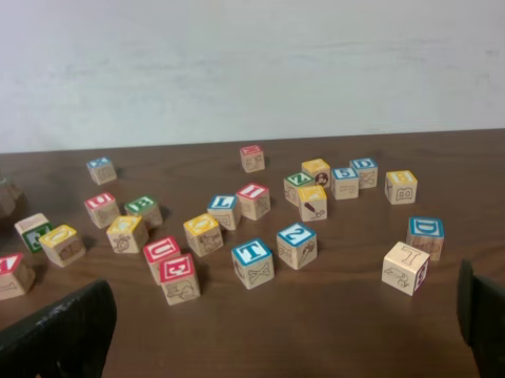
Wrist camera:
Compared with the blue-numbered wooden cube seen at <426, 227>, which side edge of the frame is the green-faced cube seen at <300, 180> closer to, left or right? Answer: left
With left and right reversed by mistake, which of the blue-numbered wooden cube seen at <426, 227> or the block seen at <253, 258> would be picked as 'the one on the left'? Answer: the blue-numbered wooden cube
